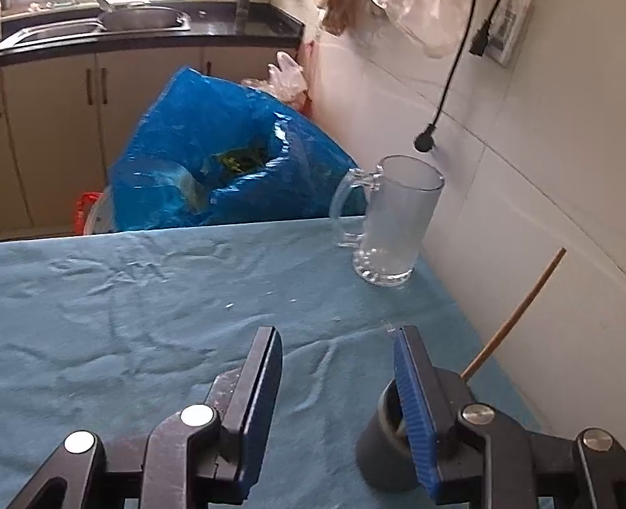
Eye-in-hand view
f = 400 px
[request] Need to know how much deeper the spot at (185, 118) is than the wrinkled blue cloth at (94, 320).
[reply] roughly 11.4 in
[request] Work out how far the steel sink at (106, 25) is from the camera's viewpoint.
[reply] roughly 45.1 in
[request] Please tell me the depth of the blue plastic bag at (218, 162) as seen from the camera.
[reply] roughly 30.6 in
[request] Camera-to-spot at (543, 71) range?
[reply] roughly 16.9 in
